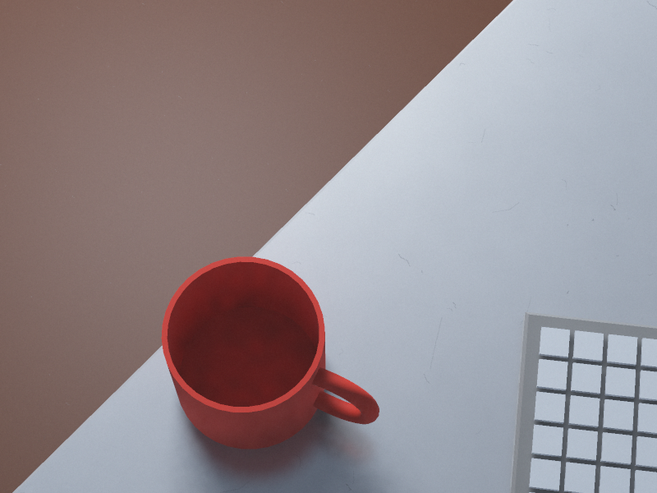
Prompt: From this vantage point, how far off is the mug at (x=253, y=355)?
A: 36.6 inches B: 54.4 inches
Response: A

Prompt: Is the camera more than 50 inches away from the spot at pixel (x=558, y=481)?
A: No B: Yes
Response: A

Prompt: If I'm looking through this camera, how far away is the spot at pixel (x=292, y=386)?
A: 20.4 inches B: 36.3 inches
Response: B

Prompt: How far is the spot at pixel (x=216, y=422) from where the picture was taken?
A: 34.2 inches B: 61.7 inches C: 19.0 inches
Response: A

